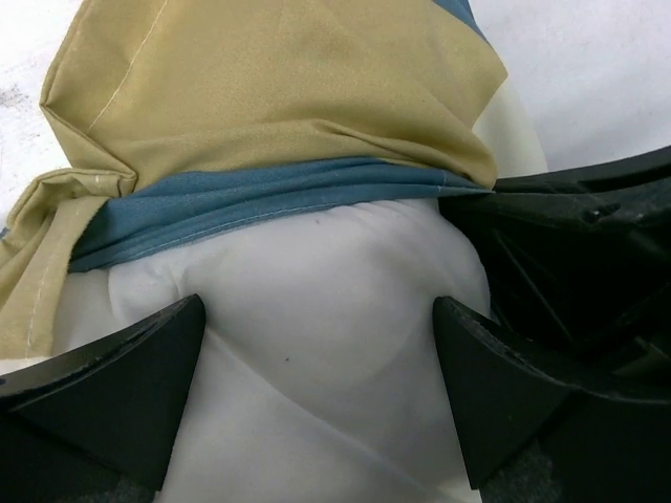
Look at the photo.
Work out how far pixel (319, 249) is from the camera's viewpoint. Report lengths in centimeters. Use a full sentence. Along the camera's viewing axis, pixel (319, 249) is 13.8 cm out.
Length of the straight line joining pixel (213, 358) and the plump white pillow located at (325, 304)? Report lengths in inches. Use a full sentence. As the crow flies, pixel (213, 358) to the plump white pillow located at (325, 304) is 1.7 in.
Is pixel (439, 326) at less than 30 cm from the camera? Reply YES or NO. YES
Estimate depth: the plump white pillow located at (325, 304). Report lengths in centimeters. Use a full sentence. From the lens, the plump white pillow located at (325, 304) is about 13.6 cm away.
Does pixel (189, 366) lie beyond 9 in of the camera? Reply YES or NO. NO
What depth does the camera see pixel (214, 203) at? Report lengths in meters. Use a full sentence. The range from the camera to pixel (214, 203) is 0.140 m.
